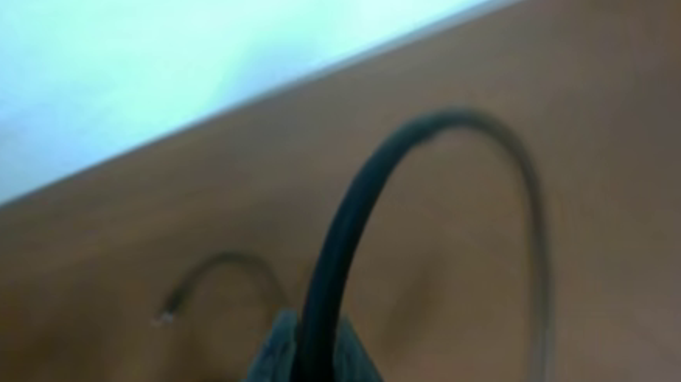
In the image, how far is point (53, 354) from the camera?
626 millimetres

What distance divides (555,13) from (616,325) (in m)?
0.31

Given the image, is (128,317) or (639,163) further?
(128,317)

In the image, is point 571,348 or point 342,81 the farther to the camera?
point 342,81

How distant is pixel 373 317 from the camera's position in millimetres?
469

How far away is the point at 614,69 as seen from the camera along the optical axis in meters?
0.46

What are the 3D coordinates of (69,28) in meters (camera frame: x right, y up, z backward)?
(-0.292, 0.175, -0.518)

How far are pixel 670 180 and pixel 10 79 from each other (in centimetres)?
68.7

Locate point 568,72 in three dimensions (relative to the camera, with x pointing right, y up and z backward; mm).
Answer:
(215, 113, -480)

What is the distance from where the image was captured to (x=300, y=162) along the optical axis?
578 mm

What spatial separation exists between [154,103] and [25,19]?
17.9 centimetres

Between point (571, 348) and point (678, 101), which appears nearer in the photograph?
point (571, 348)

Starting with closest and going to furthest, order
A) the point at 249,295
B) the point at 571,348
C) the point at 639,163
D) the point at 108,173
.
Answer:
the point at 571,348
the point at 639,163
the point at 249,295
the point at 108,173

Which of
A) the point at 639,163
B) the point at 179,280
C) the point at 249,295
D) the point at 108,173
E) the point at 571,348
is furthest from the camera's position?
the point at 108,173

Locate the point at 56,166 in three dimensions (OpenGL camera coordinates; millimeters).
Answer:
(-436, 37, -751)

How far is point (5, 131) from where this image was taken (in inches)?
25.97

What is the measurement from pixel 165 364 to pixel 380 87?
38.5 cm

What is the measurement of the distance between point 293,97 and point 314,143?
0.272 feet

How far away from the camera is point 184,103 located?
2.129ft

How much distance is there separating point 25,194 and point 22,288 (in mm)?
174

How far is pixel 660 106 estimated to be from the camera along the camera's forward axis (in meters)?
0.43

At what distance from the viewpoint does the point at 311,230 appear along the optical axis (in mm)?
535

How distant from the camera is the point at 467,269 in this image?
0.45 metres
